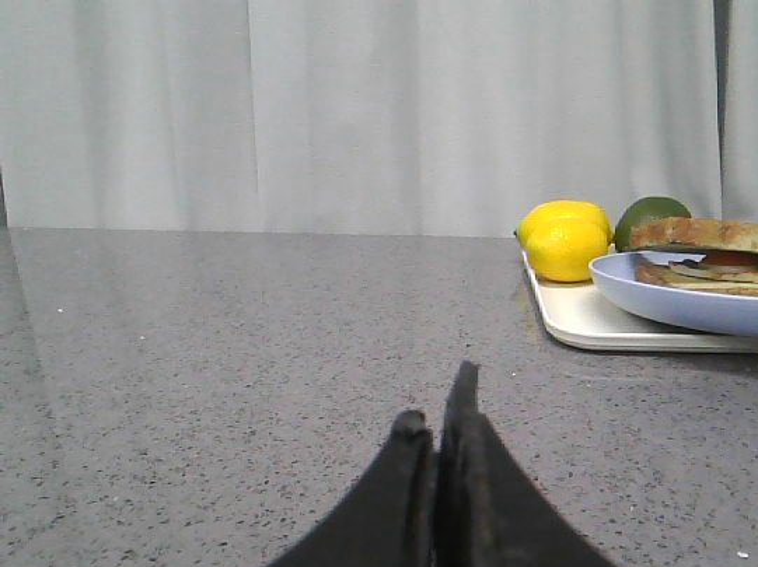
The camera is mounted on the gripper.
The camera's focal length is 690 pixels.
[request] The lemon at <562, 248> — how wide is it in reality?
a: 13.9 cm
b: 6.9 cm
[reply] b: 6.9 cm
[request] nearer the camera? the plate at <720, 314> or the sandwich
a: the sandwich
b: the plate
[reply] b: the plate
[request] Estimate, in the real 3D scene, the distance from the white tray at <580, 318> to the plate at <720, 314>.
a: 8.6 cm
b: 12.2 cm
c: 6.1 cm
[reply] b: 12.2 cm
[request] how far away is the white tray from the camera in this shot
a: 79.0 cm
b: 51.3 cm
[reply] b: 51.3 cm
[request] The lemon at <562, 248> is how far from the camera?
a: 123.9 cm
b: 57.5 cm
[reply] b: 57.5 cm
[request] Based on this photo, what's the distance between the lemon at <562, 248> and the sandwich at <751, 259>?
a: 1.8 cm
b: 7.3 cm
c: 14.7 cm
d: 3.6 cm
[reply] c: 14.7 cm
